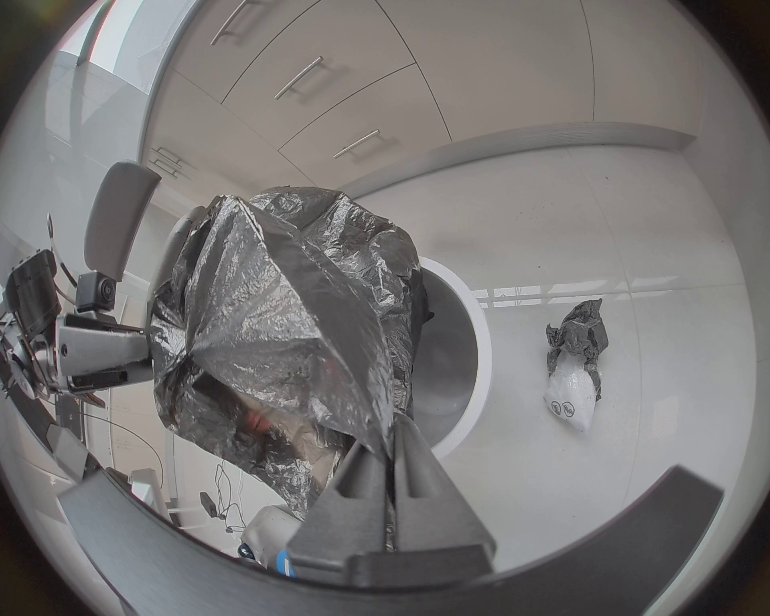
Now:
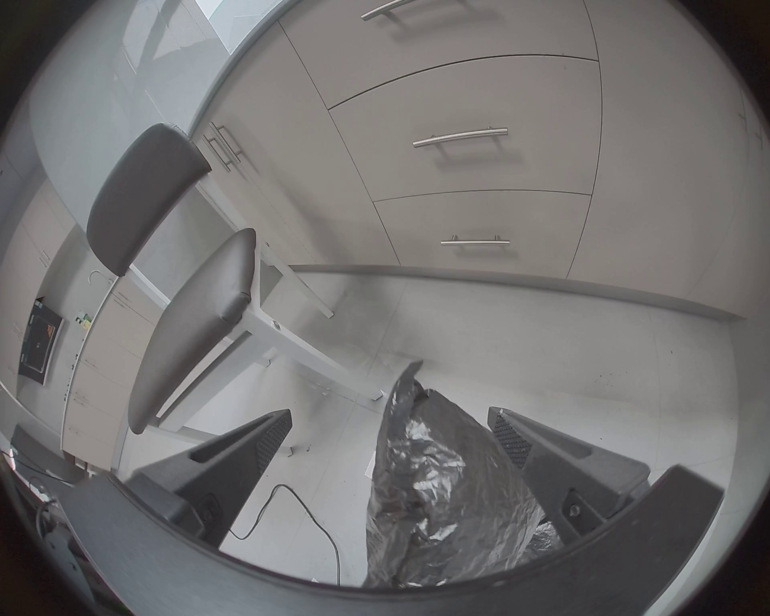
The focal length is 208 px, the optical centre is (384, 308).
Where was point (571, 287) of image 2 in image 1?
[475, 154]
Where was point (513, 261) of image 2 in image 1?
[398, 147]
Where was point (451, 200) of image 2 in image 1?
[324, 122]
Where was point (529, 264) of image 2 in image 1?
[412, 144]
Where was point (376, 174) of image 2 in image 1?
[269, 129]
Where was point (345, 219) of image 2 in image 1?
[268, 173]
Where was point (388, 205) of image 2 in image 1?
[288, 147]
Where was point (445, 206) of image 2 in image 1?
[323, 128]
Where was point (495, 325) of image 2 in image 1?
[412, 209]
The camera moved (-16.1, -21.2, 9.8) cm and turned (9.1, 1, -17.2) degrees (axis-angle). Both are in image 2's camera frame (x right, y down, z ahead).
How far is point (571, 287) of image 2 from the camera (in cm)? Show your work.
Match in image 1: (475, 154)
Lens distortion: too large to triangulate
Depth by eye ≈ 46.3 cm
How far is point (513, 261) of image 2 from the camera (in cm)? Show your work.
Match in image 1: (398, 147)
Lens distortion: too large to triangulate
Depth by eye ≈ 43.8 cm
